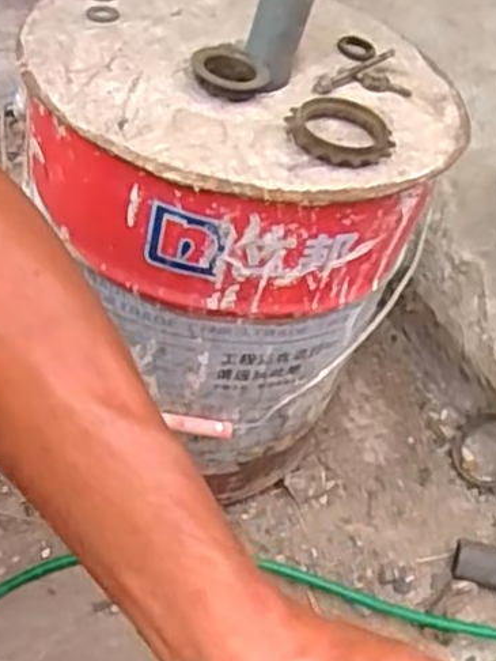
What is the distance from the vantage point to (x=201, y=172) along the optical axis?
1.457 ft

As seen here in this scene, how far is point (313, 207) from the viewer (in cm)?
45.9

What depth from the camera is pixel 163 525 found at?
11.15 inches

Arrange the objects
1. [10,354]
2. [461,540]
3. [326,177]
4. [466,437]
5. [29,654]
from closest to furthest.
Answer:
[10,354]
[326,177]
[29,654]
[461,540]
[466,437]

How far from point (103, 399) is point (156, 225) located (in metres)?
0.199

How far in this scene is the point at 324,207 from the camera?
1.516ft

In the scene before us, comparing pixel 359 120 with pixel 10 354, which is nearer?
pixel 10 354

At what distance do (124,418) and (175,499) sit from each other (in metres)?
0.035

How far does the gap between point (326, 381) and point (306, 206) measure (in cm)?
20.5

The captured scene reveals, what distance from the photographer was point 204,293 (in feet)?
1.657

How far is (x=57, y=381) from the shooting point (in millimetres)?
292

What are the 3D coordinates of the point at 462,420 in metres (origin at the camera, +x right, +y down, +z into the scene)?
(0.193, 0.081, 0.773)

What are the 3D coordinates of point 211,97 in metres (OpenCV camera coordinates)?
(-0.022, -0.140, 0.496)

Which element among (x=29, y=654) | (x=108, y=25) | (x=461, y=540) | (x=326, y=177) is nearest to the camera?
(x=326, y=177)

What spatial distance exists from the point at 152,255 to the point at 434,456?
0.381 metres

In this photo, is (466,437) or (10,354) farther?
(466,437)

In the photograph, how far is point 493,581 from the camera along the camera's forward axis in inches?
26.06

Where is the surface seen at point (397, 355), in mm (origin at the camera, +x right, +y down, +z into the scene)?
(145, 24, 831)

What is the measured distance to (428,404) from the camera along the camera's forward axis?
2.616 ft

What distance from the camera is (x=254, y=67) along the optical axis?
510 mm

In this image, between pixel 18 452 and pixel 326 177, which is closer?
pixel 18 452

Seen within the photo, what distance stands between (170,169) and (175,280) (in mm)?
81

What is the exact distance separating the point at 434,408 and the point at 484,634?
0.216 metres
